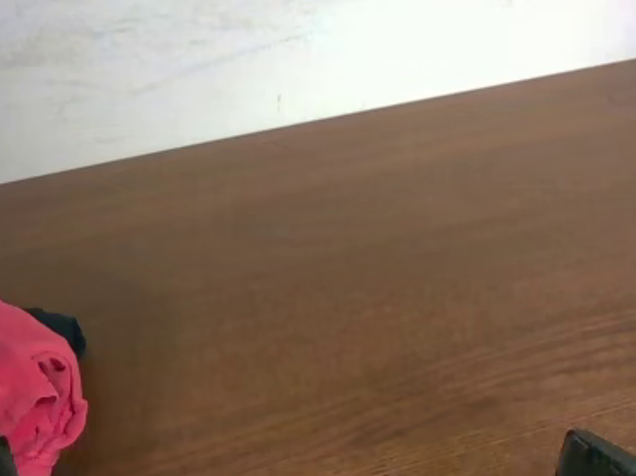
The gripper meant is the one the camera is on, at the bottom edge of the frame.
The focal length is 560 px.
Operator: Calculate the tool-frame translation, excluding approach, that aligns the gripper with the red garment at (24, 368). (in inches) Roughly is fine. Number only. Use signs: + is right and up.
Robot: [-5, -4]
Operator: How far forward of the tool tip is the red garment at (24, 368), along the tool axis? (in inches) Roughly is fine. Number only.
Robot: 6
